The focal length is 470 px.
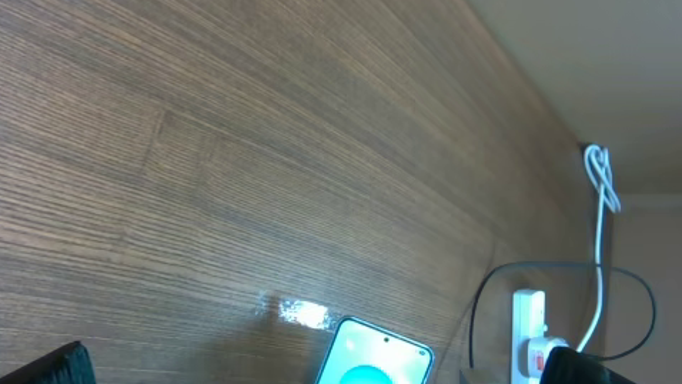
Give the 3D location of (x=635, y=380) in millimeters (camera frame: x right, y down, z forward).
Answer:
(541, 347, 852)

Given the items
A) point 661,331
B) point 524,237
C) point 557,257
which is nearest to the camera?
point 524,237

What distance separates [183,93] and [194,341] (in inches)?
6.09

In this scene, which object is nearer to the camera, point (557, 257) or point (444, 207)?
point (444, 207)

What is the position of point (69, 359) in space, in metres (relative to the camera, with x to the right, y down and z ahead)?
(-0.051, 0.031, 0.083)

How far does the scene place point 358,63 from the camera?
0.41 metres

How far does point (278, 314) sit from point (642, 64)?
55.8 centimetres

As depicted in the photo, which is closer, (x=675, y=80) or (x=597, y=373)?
(x=597, y=373)

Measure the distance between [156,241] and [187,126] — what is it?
74 millimetres

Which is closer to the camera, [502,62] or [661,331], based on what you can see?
[502,62]

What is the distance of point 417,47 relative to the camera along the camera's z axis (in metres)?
0.47

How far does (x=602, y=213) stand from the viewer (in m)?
0.88

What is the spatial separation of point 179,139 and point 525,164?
517 millimetres

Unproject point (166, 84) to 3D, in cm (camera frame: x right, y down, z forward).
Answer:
(-10.6, -6.4, 27.6)

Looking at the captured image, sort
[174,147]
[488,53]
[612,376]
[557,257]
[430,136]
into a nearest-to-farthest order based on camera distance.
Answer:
[612,376], [174,147], [430,136], [488,53], [557,257]

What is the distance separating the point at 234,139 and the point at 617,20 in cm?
46.6

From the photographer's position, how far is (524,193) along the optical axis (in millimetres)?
648

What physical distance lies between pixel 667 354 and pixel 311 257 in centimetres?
81.1

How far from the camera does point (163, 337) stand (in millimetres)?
267

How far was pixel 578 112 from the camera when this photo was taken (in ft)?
2.41

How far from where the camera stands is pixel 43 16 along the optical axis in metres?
0.23

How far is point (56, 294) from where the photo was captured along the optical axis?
0.23 metres

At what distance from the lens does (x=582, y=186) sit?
829mm
